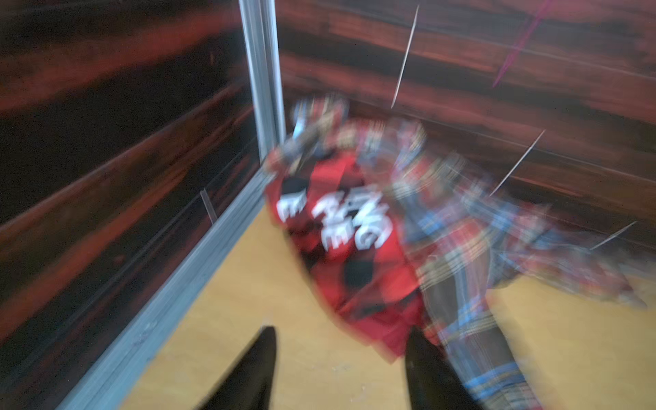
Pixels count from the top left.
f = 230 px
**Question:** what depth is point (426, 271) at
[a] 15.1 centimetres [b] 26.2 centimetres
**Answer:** b

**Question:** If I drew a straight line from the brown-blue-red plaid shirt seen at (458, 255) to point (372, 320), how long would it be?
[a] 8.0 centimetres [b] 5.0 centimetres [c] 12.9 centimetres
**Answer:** c

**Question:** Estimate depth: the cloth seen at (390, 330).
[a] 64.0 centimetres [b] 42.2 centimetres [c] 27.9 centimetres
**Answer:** c

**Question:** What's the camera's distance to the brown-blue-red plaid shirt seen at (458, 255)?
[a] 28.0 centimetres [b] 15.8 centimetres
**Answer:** a

